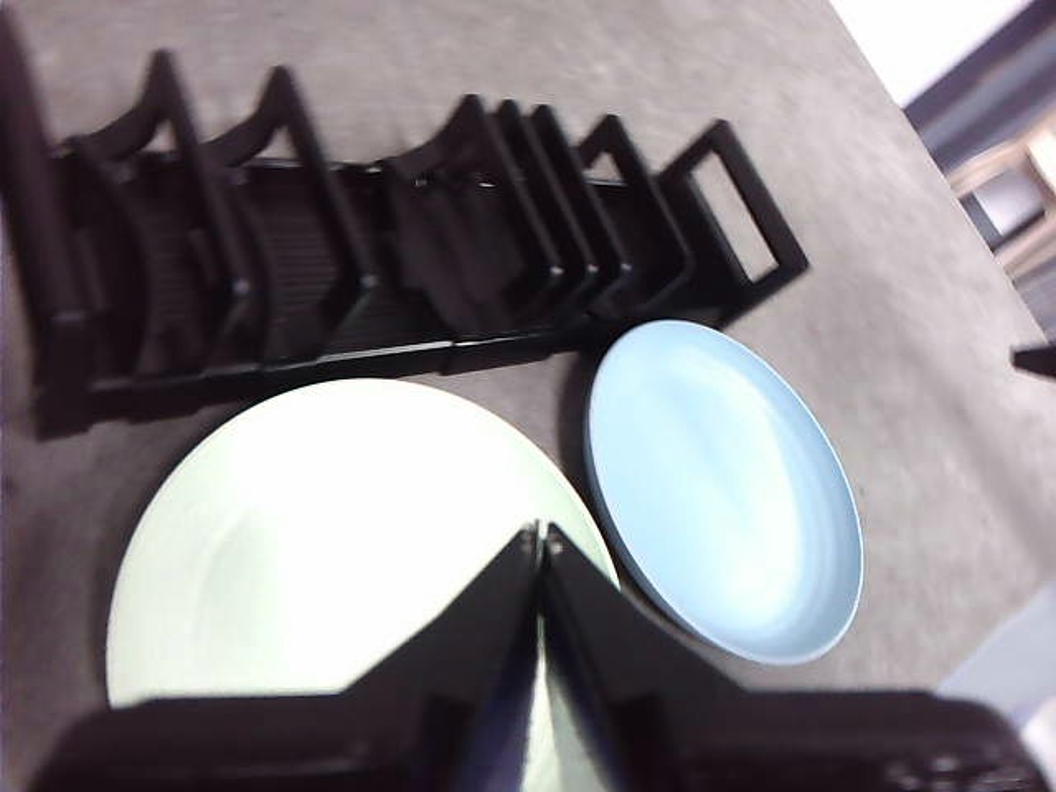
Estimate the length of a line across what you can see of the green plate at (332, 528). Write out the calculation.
Real span: about 18.3 cm
Edges: (110, 619), (543, 454)
Span in the image = sqrt((543 - 110)^2 + (619 - 454)^2) = 463 px
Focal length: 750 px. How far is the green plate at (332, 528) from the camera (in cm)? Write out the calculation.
Distance from the camera = focal length * real span / span in the image = 750 * 18.3 / 463 = 29.6 cm
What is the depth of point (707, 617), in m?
0.382
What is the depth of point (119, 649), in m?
0.235
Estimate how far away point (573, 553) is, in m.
0.116
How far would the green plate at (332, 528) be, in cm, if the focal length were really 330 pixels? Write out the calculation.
Distance from the camera = focal length * real span / span in the image = 330 * 18.3 / 463 = 13.0 cm
